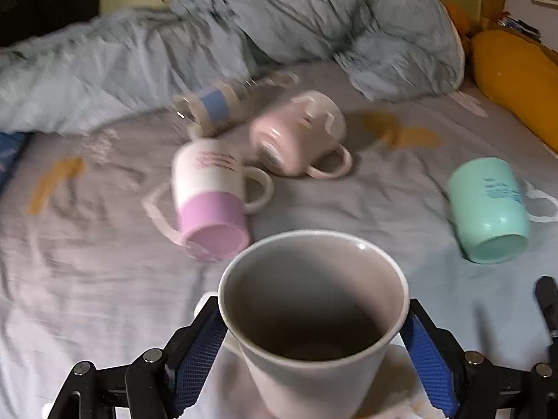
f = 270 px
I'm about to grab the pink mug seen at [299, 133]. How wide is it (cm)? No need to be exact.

11 cm

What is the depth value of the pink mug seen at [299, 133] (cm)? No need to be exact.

28 cm

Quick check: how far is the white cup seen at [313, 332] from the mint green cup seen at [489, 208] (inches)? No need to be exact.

8 in

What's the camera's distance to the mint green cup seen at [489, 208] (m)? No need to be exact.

0.22 m

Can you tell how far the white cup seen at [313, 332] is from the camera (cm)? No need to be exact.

16 cm

